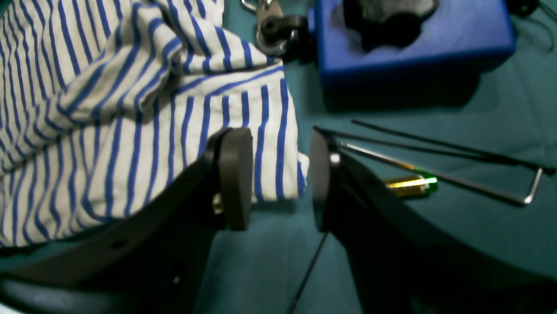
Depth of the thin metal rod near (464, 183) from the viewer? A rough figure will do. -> It's about 182mm away.
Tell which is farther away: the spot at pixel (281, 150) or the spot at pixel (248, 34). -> The spot at pixel (248, 34) is deeper.
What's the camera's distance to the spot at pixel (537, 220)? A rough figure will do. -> About 173mm.
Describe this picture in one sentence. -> A dark two-fingered gripper is held over a dark green surface with striped fabric, a blue object and some thin rods on it.
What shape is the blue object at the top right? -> It is a roughly rectangular block.
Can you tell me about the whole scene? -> A camera looks down past a pair of dark gripper fingers at a dark green surface. A crumpled white cloth with dark blue stripes lies on the left, and a blue object with dark parts sits at the top right. Several thin rods lie below the blue object, on the right.
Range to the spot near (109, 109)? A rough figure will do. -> Estimated at 225mm.
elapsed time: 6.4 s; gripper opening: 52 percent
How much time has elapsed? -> The elapsed time is 6.4 s.
